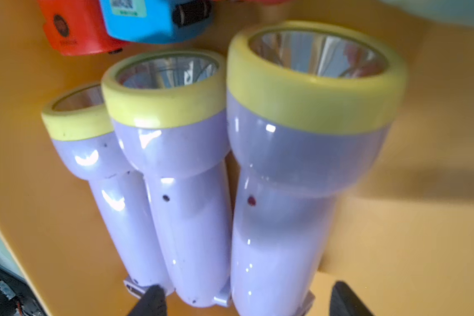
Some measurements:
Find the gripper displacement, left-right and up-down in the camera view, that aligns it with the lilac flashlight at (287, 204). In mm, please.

right 13; up 34

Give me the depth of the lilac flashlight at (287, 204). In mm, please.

83

